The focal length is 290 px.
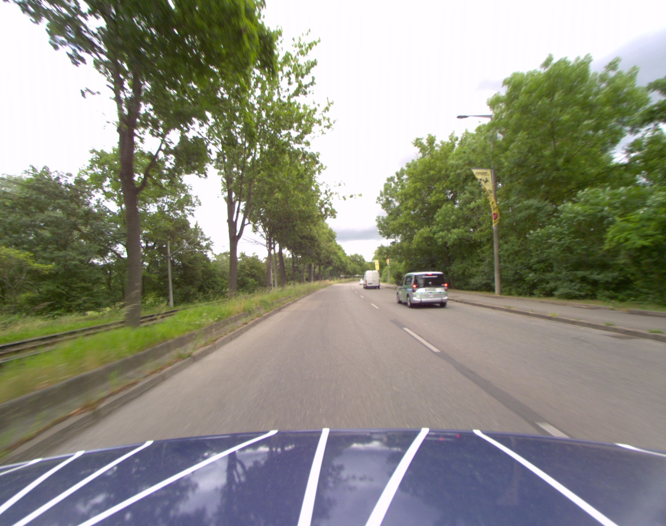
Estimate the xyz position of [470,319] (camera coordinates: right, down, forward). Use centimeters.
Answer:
(490, 205, 1057)

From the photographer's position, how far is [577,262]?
1320cm

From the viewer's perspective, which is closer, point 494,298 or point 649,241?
point 649,241

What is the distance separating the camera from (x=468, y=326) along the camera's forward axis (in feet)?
30.1

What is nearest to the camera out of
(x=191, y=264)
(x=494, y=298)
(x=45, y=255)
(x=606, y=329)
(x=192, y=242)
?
(x=606, y=329)

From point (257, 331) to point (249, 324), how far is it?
514 millimetres

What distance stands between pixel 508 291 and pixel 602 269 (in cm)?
554

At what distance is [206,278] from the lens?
41554 millimetres

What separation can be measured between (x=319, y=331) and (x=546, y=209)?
41.4 ft

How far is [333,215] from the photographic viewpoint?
1480 cm

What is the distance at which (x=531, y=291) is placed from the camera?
54.2 feet

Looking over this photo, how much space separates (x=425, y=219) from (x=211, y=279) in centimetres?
2913

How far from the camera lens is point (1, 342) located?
12.6 meters

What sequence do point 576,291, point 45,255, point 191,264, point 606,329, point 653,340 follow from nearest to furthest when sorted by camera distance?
point 653,340
point 606,329
point 576,291
point 45,255
point 191,264

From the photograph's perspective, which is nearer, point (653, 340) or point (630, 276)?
point (653, 340)

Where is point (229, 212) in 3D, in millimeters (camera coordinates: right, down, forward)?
(-5483, -2614, 15570)

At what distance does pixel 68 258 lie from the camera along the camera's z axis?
1955 centimetres

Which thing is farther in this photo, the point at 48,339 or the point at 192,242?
the point at 192,242

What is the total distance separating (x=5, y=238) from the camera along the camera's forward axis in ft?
61.4

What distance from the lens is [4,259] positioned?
1706 cm

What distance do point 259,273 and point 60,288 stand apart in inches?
1655

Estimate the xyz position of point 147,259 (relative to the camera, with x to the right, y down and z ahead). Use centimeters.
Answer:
(-1817, -26, 2837)

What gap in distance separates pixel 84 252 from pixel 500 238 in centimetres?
2857
